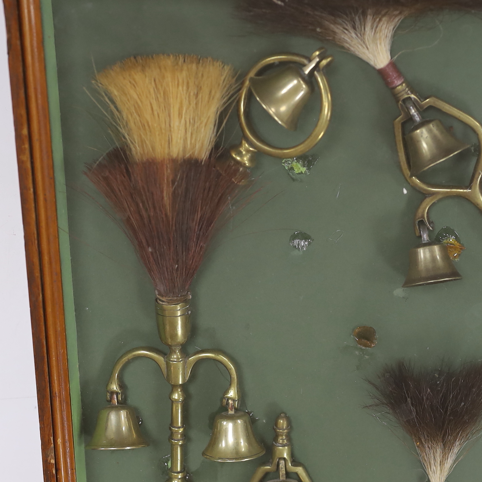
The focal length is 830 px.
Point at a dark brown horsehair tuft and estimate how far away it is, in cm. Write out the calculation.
Position in the image: (167, 211)
Opposite edges: (119, 147), (197, 270)
Size in the image = √((197 - 119)² + (270 - 147)²) = 146 px
Real size ≈ 9.2 cm
Depth = focal length × real size / size in the image = 830 × 9.2 / 146 = 52.3 cm
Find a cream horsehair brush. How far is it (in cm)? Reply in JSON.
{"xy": [361, 15], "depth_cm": 51.0}
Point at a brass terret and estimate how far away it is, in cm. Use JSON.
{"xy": [176, 374], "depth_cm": 54.4}
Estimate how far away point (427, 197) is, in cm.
53.3
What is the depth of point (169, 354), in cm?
54.6
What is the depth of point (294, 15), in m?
0.511
